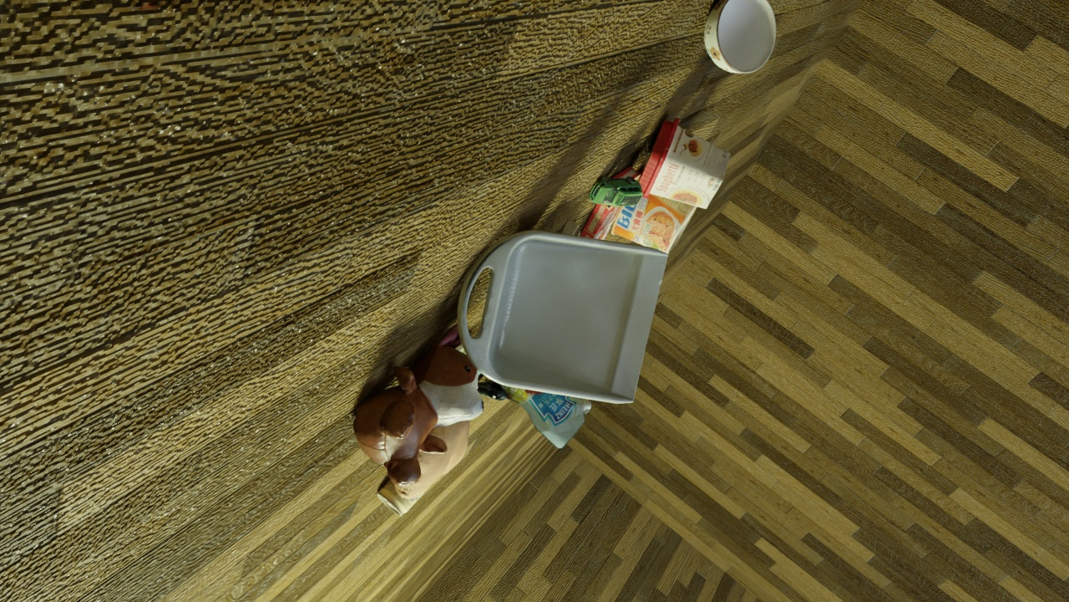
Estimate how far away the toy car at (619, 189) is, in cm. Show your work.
Edge pixels: (589, 193), (642, 191)
Actual size ≈ 8.2 cm
Size in pixels = √((642 − 589)² + (193 − 191)²) = 53 px
Focal length ≈ 770 px
Depth = focal length × actual size / size in pixels = 770 × 8.2 / 53 = 119.1 cm
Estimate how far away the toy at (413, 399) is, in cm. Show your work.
Edge pixels: (369, 457), (469, 358)
Actual size ≈ 17.7 cm
Size in pixels = √((469 − 369)² + (457 − 358)²) = 141 px
Depth = focal length × actual size / size in pixels = 770 × 17.7 / 141 = 96.7 cm
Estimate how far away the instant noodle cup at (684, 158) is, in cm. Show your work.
Edge pixels: (678, 119), (646, 196)
Actual size ≈ 14.0 cm
Size in pixels = √((678 − 646)² + (196 − 119)²) = 83 px
Depth = focal length × actual size / size in pixels = 770 × 14.0 / 83 = 129.9 cm
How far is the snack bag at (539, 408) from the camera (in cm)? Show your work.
Edge pixels: (478, 383), (590, 409)
Actual size ≈ 21.1 cm
Size in pixels = √((590 − 478)² + (409 − 383)²) = 115 px
Depth = focal length × actual size / size in pixels = 770 × 21.1 / 115 = 141.3 cm
